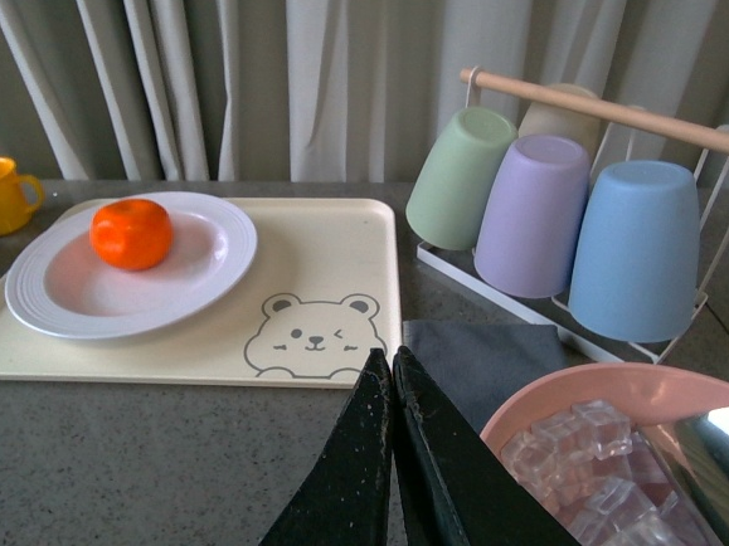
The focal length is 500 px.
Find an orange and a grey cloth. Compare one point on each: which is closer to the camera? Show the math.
Orange: pixel (130, 230), depth ≈ 45.8 cm
Grey cloth: pixel (480, 362), depth ≈ 37.1 cm
Depths: 37.1 < 45.8
Closer to the camera: grey cloth
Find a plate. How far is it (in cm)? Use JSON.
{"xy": [66, 293], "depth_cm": 44.6}
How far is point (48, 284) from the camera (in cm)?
44.1
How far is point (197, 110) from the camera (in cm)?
60.6
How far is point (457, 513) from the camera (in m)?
0.060
